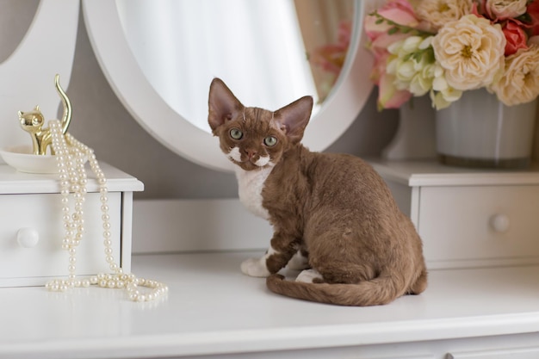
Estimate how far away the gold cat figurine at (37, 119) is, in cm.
149.5
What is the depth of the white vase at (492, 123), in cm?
165.9
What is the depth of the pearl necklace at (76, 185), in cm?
144.2
